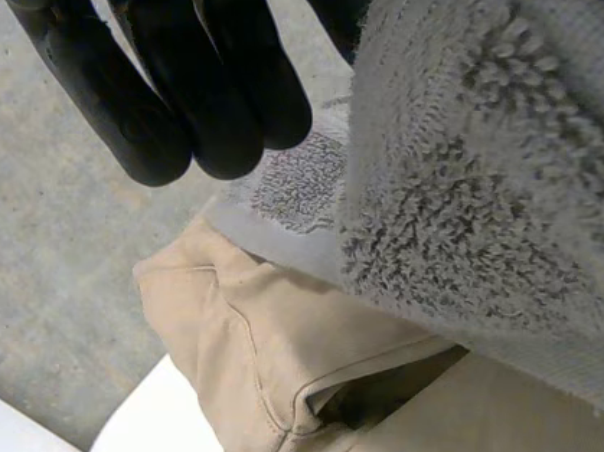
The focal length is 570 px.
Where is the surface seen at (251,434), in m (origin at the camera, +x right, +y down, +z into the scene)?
(-0.018, 0.074, 0.206)

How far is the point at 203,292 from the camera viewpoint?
274mm

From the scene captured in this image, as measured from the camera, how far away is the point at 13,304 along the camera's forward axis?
1.973 ft

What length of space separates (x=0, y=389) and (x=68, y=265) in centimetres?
15.9

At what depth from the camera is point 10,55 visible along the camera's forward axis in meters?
0.541

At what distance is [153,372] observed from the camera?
0.634m

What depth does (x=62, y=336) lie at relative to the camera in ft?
2.041

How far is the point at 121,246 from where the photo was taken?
0.612 meters

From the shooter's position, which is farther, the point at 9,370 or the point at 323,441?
the point at 9,370

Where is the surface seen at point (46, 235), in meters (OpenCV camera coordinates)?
(-0.269, 0.010, 0.592)

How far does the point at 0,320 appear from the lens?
603mm

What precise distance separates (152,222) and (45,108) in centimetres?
16.0

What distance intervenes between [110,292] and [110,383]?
0.356ft

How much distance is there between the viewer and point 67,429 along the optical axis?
0.651 metres

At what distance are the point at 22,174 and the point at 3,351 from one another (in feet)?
0.645

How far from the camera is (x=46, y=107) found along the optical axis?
1.837ft

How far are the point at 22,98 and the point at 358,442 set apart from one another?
509 millimetres

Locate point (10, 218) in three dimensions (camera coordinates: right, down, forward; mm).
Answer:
(-302, -8, 579)
